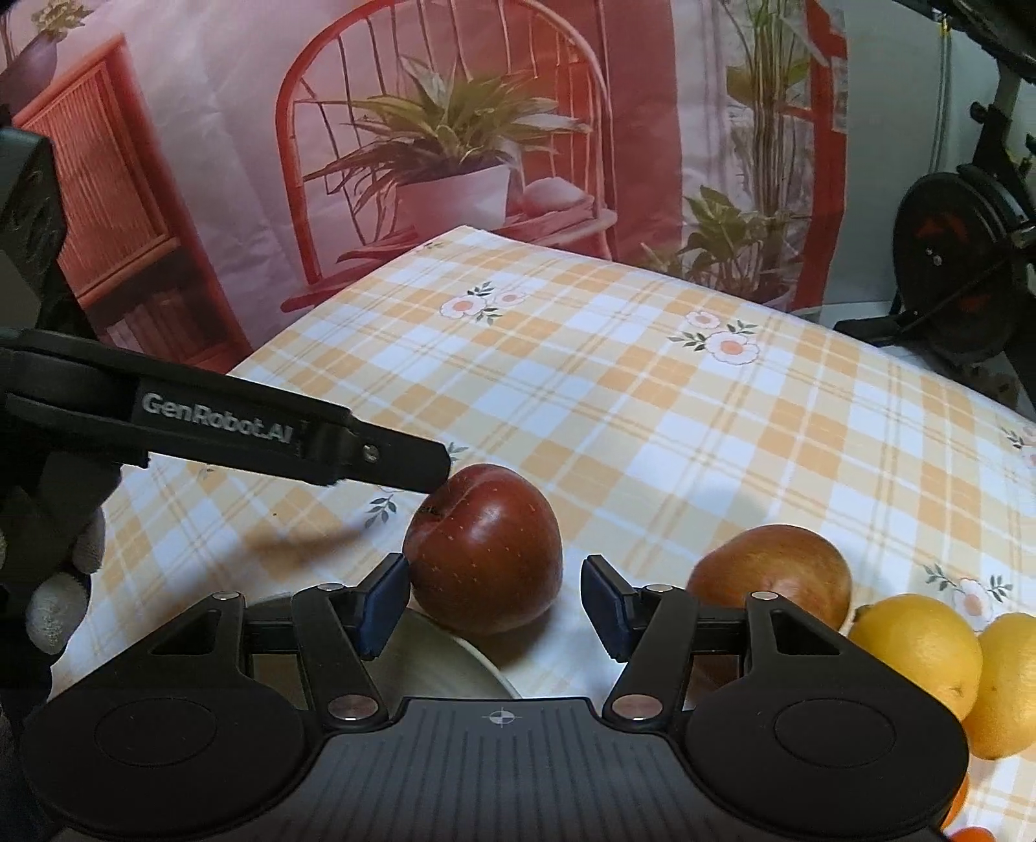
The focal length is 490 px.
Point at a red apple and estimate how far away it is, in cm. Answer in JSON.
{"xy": [484, 539], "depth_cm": 13.2}
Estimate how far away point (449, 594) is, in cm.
13.2
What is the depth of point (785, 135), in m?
0.539
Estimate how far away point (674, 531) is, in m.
0.212
